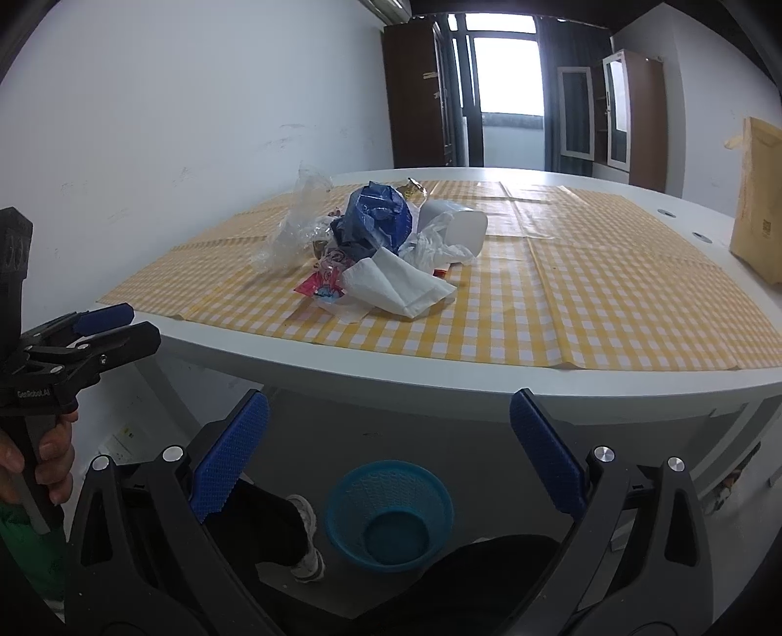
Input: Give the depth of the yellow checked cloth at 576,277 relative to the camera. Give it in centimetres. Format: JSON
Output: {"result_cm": 28.8}
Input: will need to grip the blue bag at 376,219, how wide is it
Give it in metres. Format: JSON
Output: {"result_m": 0.063}
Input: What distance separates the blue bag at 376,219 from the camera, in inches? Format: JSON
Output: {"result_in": 10.8}
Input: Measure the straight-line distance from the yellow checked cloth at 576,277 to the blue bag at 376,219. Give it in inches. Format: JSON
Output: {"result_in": 9.0}
